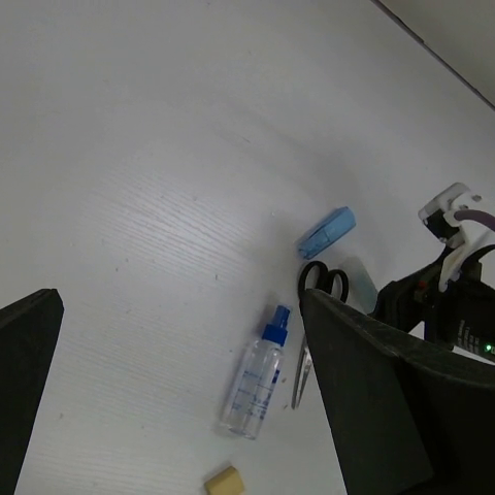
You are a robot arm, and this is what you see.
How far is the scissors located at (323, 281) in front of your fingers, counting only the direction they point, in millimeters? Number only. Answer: 171
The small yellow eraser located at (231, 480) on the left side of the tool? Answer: No.
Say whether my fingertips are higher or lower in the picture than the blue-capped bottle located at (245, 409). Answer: Higher.
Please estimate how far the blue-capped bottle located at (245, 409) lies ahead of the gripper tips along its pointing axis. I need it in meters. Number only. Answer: 0.040
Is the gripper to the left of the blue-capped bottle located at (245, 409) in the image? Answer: Yes.
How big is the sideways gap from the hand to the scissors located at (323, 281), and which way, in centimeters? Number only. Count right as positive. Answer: +14.4
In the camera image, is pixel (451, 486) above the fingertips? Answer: No.
